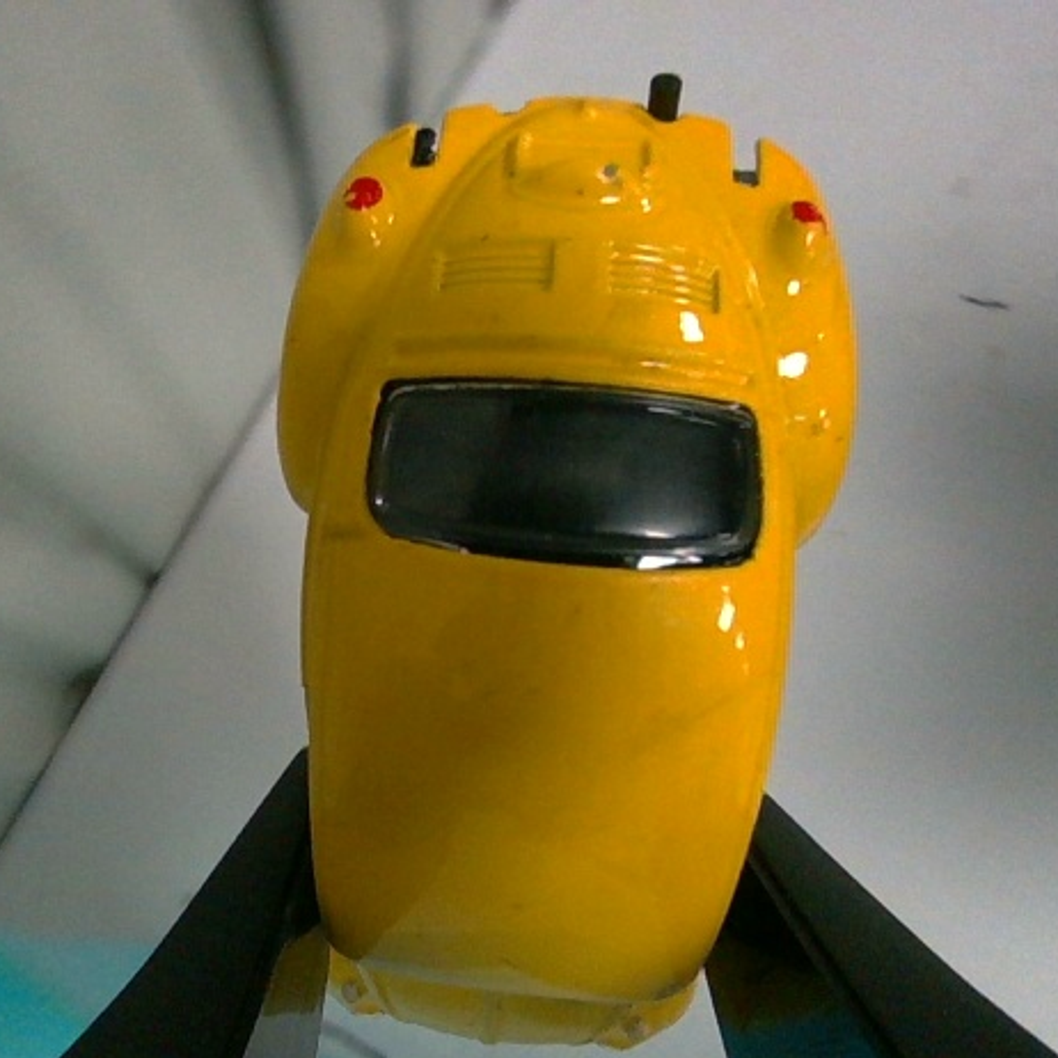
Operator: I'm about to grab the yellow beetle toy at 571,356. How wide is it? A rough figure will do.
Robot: 4 cm, roughly.
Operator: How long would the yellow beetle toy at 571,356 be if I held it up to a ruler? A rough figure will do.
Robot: It measures roughly 8 cm.
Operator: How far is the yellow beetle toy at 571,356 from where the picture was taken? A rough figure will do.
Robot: About 6 cm.
